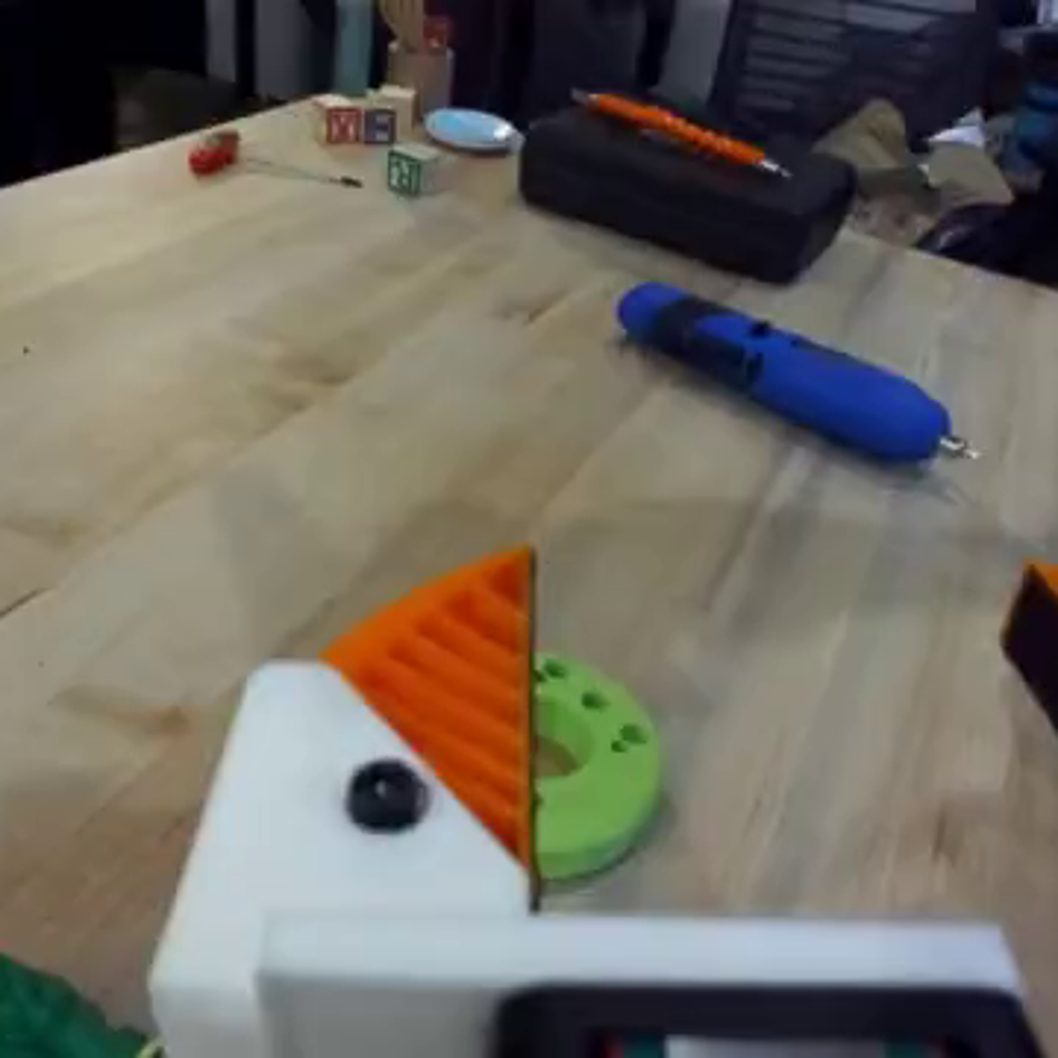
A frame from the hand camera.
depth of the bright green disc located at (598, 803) 34.6 centimeters
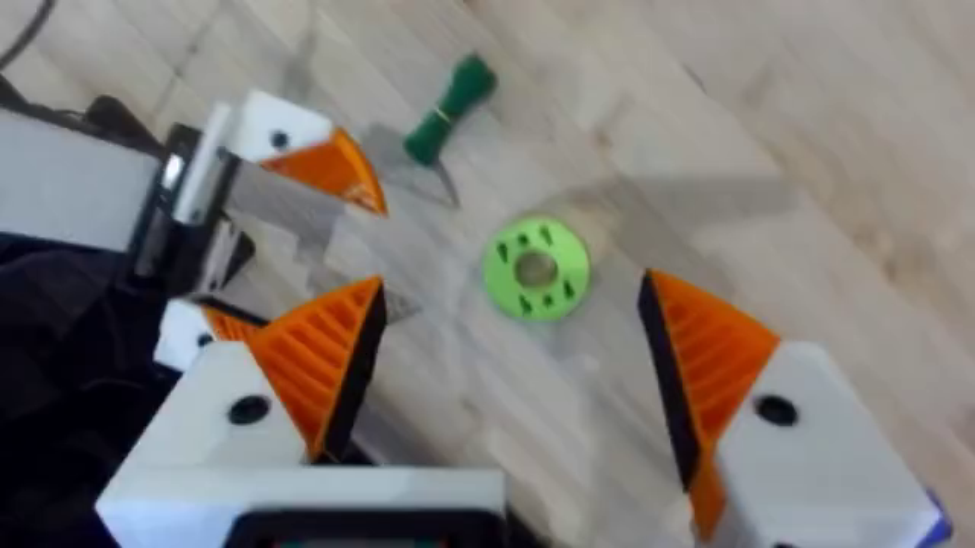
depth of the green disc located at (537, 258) 48.2 centimeters
